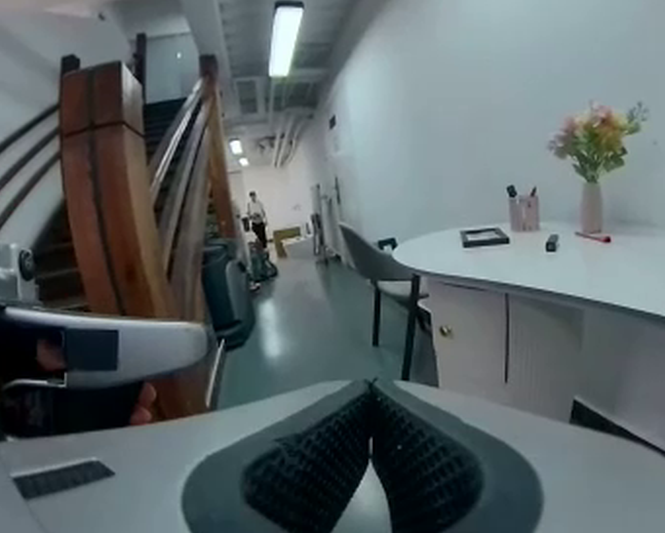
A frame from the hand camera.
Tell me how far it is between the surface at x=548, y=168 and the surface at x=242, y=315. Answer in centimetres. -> 218 centimetres.
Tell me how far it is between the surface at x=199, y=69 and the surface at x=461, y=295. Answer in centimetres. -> 314 centimetres.
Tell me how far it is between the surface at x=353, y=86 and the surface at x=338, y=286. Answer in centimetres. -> 210 centimetres.
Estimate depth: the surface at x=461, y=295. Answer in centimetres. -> 61 centimetres.
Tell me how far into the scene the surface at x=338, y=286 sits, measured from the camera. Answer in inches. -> 130 inches.
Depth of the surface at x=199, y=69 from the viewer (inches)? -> 96 inches.
